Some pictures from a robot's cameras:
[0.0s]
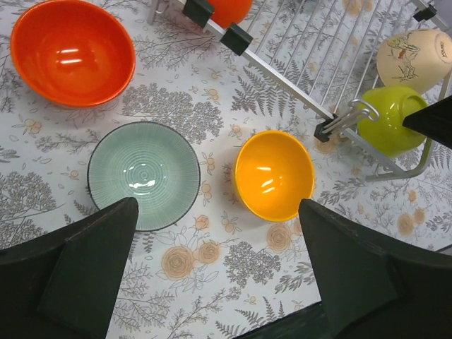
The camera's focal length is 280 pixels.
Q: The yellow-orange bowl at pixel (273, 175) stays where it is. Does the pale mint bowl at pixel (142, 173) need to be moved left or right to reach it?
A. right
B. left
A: A. right
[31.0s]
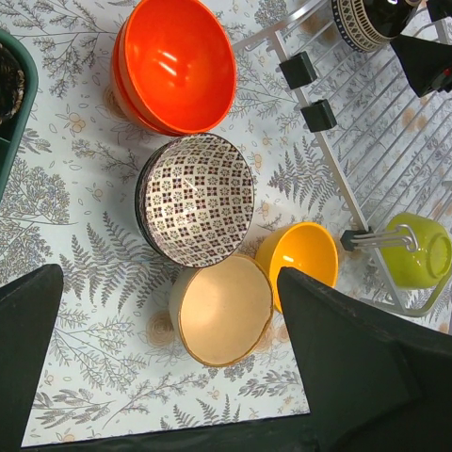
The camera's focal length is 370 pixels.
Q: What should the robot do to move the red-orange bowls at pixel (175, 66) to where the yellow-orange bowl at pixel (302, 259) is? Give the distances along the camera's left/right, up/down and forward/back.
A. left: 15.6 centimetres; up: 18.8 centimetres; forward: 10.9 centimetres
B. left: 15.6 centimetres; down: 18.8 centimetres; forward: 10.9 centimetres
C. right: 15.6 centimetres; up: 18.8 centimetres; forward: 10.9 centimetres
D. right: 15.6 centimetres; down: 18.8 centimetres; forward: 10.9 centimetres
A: D. right: 15.6 centimetres; down: 18.8 centimetres; forward: 10.9 centimetres
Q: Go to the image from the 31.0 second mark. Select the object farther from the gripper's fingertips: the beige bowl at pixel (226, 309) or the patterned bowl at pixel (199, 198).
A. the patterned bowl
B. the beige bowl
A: B. the beige bowl
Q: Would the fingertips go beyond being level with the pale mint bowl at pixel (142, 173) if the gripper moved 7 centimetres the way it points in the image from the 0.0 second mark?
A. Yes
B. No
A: B. No
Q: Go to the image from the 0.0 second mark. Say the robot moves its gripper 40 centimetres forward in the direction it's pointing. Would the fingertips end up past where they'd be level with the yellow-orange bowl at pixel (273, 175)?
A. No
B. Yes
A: B. Yes
